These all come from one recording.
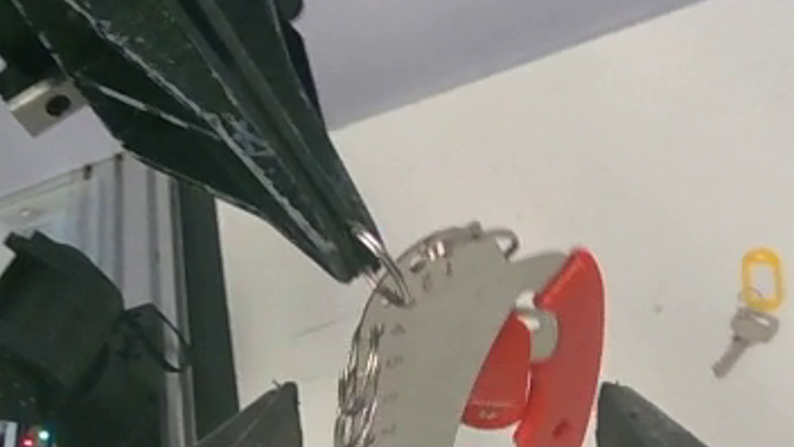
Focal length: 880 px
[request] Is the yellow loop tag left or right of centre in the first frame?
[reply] right
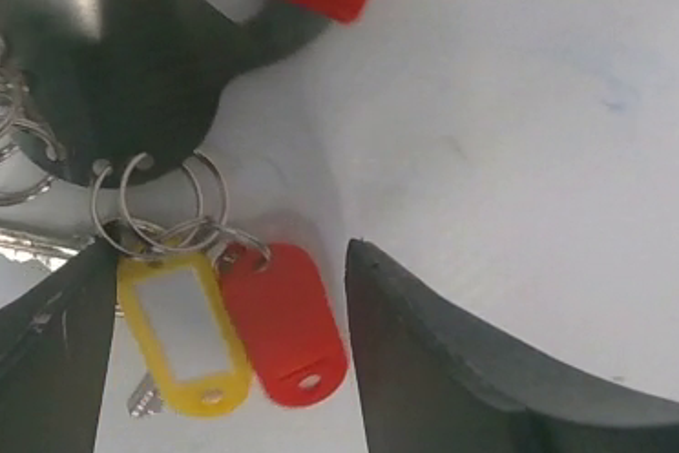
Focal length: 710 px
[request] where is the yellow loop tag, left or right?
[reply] left
